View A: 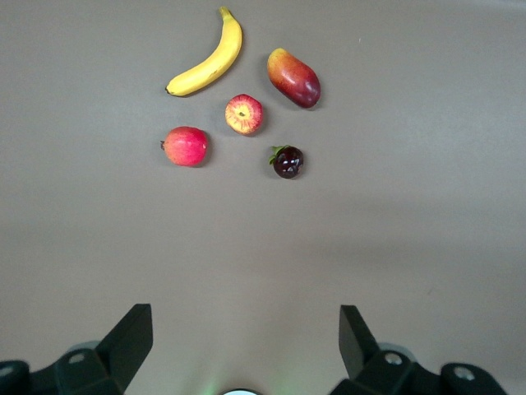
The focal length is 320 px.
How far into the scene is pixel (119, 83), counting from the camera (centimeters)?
~63.3 centimeters.
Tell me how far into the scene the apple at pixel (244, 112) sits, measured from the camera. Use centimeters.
~57.1 centimeters.
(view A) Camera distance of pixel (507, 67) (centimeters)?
~59.6 centimeters.
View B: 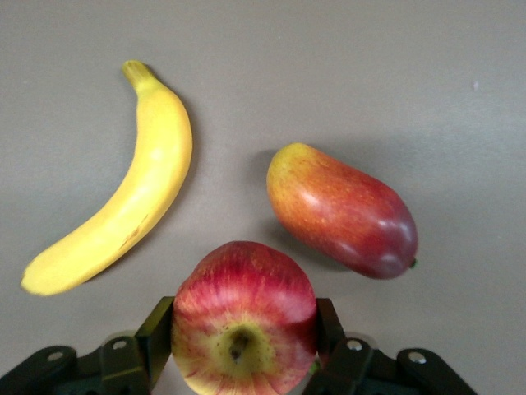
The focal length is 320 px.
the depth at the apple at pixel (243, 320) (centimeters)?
~13.2 centimeters.
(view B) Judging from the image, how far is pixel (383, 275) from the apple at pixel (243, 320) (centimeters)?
~12.1 centimeters.
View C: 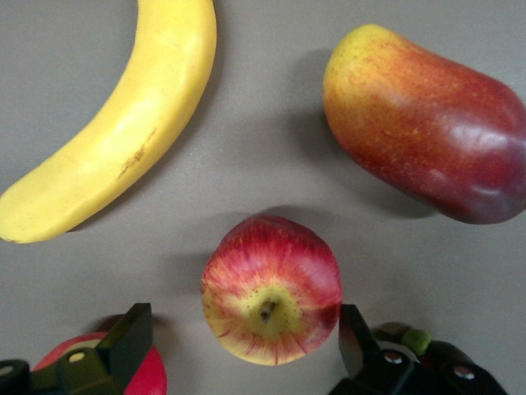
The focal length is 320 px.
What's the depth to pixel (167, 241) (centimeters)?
~20.3 centimeters.
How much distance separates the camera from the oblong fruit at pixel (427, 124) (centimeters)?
~13.4 centimeters.
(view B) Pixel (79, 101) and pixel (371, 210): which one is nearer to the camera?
Pixel (371, 210).
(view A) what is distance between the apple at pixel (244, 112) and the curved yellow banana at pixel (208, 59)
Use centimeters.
~12.7 centimeters.
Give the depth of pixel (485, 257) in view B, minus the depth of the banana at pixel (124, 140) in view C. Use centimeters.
10.5 centimeters.
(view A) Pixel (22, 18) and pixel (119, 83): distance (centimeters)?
~22.0 centimeters.
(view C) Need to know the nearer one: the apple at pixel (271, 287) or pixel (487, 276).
The apple at pixel (271, 287).
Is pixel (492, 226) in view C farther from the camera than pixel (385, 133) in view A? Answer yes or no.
No.
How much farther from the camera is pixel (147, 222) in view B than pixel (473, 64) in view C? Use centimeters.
4.3 centimeters.
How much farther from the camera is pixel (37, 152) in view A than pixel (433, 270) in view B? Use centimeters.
39.9 centimeters.
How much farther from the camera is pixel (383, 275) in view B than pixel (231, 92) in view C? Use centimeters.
2.9 centimeters.
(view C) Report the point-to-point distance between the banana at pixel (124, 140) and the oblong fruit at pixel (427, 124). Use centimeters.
~14.0 centimeters.
